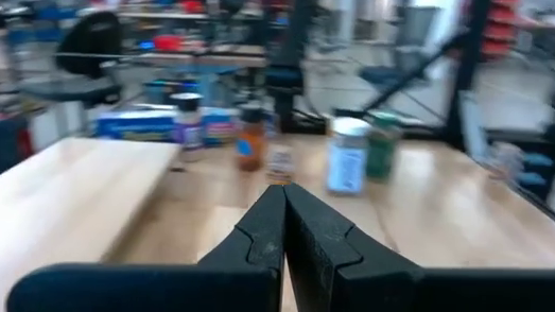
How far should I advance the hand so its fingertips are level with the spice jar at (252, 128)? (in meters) 0.427 m
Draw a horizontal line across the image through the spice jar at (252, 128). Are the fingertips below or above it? below
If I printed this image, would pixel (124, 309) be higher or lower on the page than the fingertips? lower
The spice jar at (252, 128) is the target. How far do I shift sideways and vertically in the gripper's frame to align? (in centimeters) left by 1.0 cm, down by 11.4 cm
